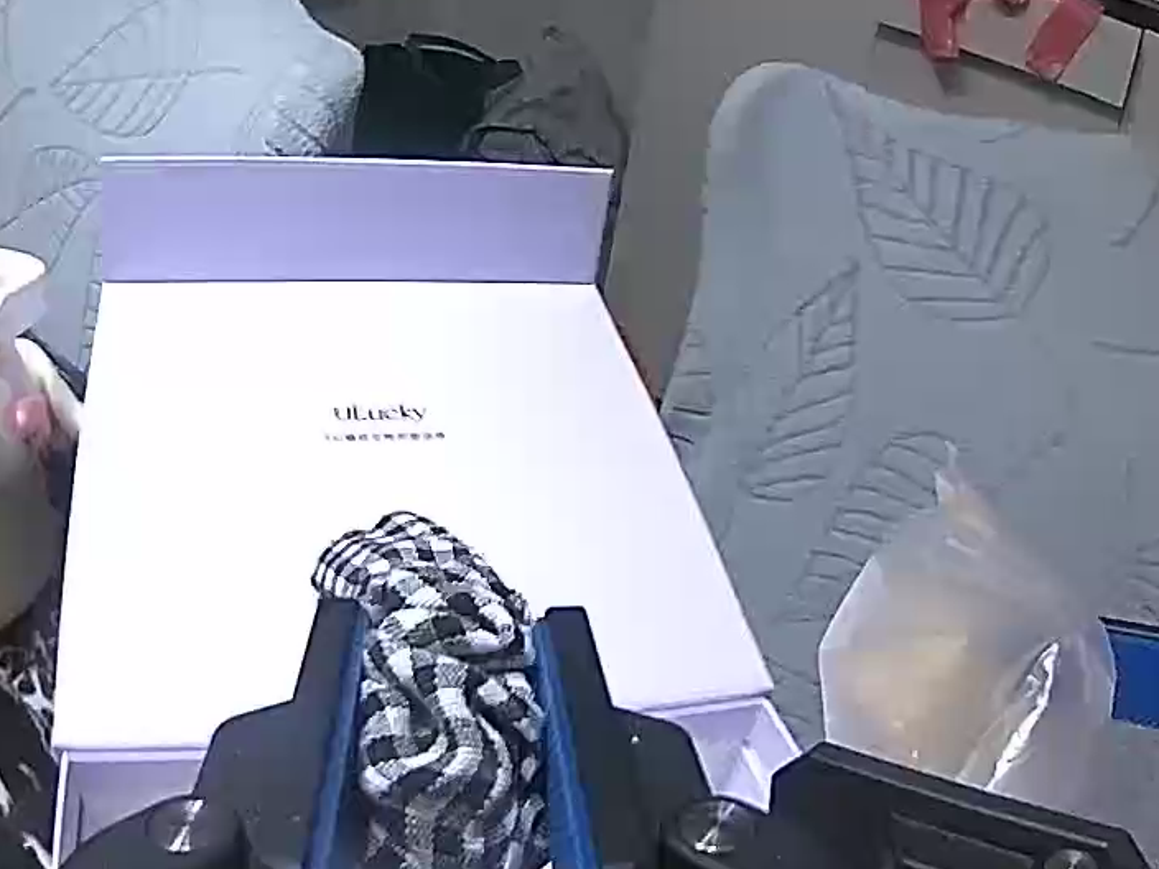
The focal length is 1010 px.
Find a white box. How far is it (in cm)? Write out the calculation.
Location: (321, 344)
Opposite edges: (73, 509), (669, 443)
Span in pixels = √((669 - 73)² + (509 - 443)²) = 600 px
True span ≈ 22.2 cm
Depth = focal length × true span / span in pixels = 1010 × 22.2 / 600 = 37.4 cm
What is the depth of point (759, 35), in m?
1.457
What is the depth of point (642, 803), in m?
0.083
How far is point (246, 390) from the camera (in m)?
0.378
